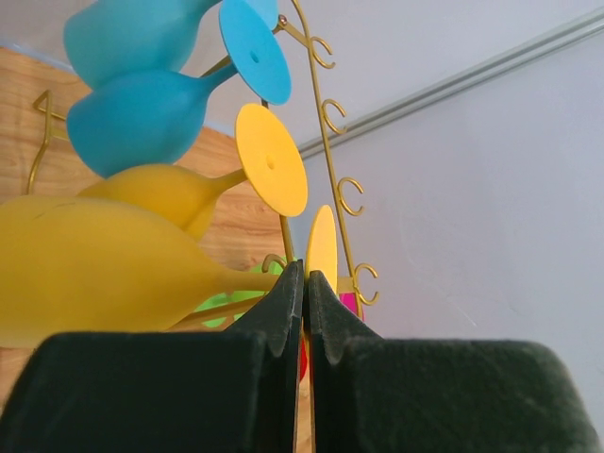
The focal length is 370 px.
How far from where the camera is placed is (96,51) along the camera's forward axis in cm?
29.6

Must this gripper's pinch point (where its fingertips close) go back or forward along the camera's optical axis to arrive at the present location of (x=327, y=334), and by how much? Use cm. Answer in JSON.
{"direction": "back", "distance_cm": 6.9}

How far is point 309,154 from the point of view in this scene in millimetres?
912

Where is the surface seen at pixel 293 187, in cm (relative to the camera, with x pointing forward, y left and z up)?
(24.3, 0.9, 2.8)

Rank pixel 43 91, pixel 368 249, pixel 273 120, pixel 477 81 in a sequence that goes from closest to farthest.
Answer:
pixel 273 120
pixel 43 91
pixel 477 81
pixel 368 249

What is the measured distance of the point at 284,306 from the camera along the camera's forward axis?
9.9 centimetres

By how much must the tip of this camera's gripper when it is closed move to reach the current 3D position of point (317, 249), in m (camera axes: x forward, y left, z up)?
(0.006, -0.005, 0.010)

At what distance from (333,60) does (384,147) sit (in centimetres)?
27.0

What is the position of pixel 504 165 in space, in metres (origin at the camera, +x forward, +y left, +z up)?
(0.696, -0.374, 0.122)

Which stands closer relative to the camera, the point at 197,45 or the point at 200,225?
the point at 200,225

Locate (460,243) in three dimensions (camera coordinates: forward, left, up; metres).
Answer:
(0.730, -0.303, -0.028)

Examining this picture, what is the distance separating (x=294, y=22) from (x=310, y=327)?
0.511m

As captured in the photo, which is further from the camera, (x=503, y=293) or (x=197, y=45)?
(x=503, y=293)

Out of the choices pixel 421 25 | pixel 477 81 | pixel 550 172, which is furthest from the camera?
pixel 477 81

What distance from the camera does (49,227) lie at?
0.164 m

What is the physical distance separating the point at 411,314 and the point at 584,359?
297mm

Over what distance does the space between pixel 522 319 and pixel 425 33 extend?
0.526 metres

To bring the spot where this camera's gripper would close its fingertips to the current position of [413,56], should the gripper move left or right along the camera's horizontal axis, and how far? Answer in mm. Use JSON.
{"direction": "right", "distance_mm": 186}

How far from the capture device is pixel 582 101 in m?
0.636

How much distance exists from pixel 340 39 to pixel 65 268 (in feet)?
1.716

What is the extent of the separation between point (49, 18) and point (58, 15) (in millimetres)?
11

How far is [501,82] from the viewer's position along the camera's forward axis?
2.308ft

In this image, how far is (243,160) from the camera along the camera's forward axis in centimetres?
20.7

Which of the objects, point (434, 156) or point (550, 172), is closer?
point (550, 172)

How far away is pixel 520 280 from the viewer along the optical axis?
0.672 meters

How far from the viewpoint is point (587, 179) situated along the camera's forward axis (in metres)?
0.627

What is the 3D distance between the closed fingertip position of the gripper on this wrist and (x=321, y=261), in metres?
0.013
